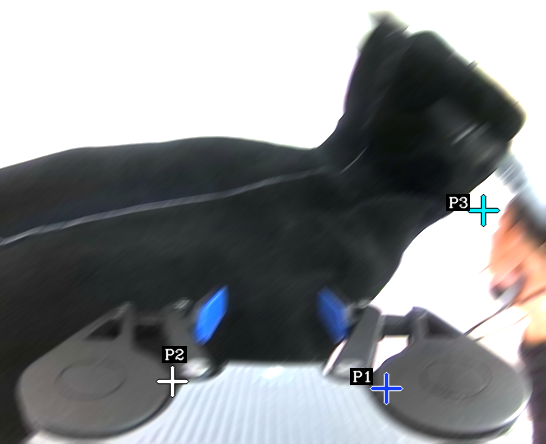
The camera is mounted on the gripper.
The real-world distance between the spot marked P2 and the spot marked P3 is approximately one hundred seventy-two centimetres.
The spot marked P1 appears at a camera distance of five centimetres.
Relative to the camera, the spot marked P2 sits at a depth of five centimetres.
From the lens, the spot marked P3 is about one hundred seventeen centimetres away.
